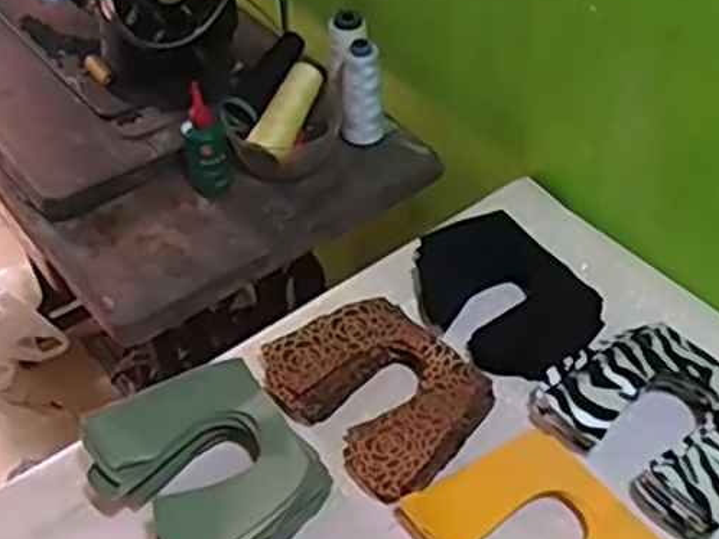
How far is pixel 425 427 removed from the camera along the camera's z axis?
27.33 inches

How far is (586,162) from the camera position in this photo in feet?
2.894

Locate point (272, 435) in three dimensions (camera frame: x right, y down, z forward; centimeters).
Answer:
(-6.4, 12.3, 66.3)

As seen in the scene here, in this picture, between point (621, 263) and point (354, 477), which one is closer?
point (354, 477)

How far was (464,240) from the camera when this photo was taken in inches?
32.69

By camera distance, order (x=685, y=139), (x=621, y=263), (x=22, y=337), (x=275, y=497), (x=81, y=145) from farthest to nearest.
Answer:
1. (x=22, y=337)
2. (x=81, y=145)
3. (x=621, y=263)
4. (x=685, y=139)
5. (x=275, y=497)

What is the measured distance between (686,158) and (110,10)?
1.859 feet

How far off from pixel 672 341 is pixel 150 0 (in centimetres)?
59.5

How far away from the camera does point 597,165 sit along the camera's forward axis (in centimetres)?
87.2

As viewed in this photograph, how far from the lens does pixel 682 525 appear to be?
0.629 m

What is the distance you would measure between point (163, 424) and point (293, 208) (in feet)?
1.020

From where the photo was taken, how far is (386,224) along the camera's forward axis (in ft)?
3.955

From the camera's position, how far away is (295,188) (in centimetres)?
94.7

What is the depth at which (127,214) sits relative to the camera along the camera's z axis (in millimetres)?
919

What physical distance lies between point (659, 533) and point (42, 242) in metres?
0.625

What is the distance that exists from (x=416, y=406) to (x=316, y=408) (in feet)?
0.263

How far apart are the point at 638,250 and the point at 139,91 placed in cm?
56.7

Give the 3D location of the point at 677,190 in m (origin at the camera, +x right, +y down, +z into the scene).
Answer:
(0.286, -0.071, 0.802)

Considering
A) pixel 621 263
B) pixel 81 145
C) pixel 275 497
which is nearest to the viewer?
pixel 275 497

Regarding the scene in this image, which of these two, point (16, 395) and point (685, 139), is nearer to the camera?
point (685, 139)

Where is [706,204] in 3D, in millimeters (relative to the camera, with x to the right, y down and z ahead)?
(304, -57, 780)

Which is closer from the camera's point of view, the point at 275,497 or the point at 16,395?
the point at 275,497

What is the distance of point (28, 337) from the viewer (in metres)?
1.678
